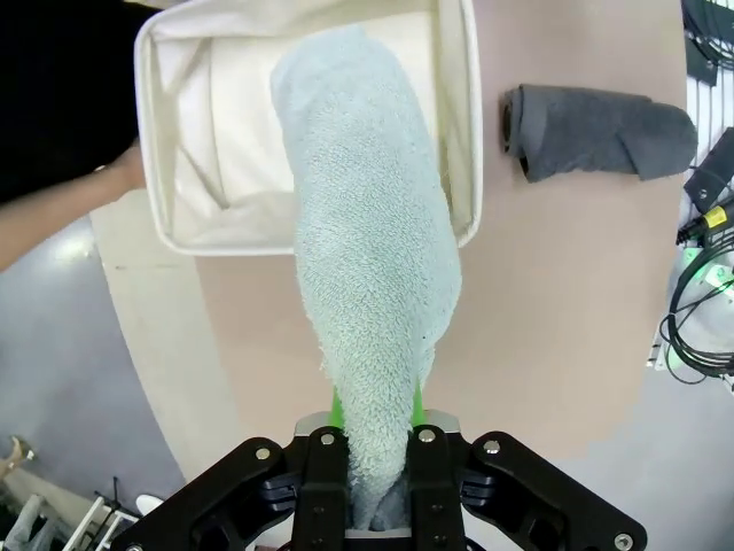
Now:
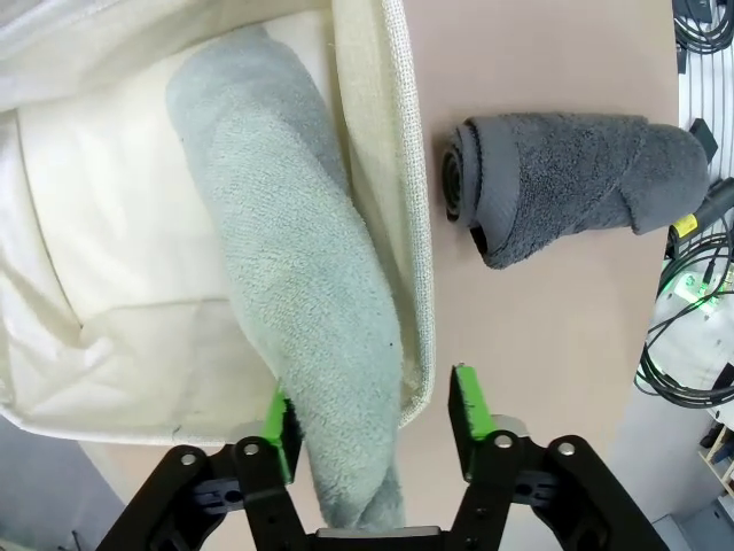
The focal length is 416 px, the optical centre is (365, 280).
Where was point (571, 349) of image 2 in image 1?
[599, 284]
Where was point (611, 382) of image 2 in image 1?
[635, 328]
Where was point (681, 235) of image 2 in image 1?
[711, 226]
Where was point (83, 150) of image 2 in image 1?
[259, 79]
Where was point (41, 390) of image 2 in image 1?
[196, 230]
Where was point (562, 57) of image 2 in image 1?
[591, 55]
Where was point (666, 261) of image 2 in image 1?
[698, 249]
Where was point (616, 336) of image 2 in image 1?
[638, 283]
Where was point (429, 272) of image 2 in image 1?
[480, 142]
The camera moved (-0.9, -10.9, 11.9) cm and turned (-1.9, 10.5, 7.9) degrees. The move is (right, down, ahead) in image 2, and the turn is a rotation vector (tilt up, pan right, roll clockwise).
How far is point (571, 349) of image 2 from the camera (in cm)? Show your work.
Same point in image 1: (599, 284)
Lens distortion: too large to triangulate
Depth by eye ≈ 36.4 cm
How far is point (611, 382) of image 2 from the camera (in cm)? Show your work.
Same point in image 1: (635, 328)
Lens distortion: too large to triangulate
Depth by eye ≈ 39.5 cm
